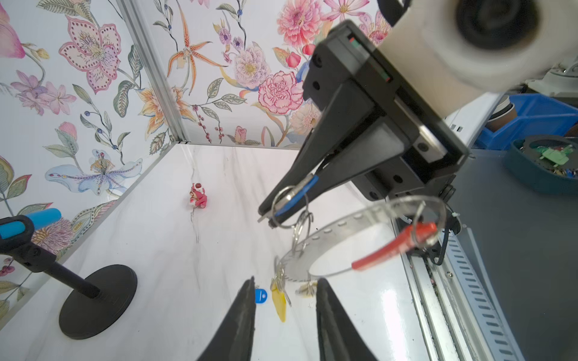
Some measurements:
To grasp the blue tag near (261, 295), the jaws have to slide left.
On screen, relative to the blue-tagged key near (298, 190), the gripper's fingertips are lower.
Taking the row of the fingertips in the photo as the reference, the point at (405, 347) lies below it.
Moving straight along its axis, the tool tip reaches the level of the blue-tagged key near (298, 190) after 0.9 inches.
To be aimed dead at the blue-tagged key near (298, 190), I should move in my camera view up.
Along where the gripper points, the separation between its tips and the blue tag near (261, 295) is 7.0 inches.
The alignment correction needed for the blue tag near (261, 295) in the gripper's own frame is 1.6 inches left and 10.2 inches down.
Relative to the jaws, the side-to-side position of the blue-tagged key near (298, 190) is 0.3 inches right.
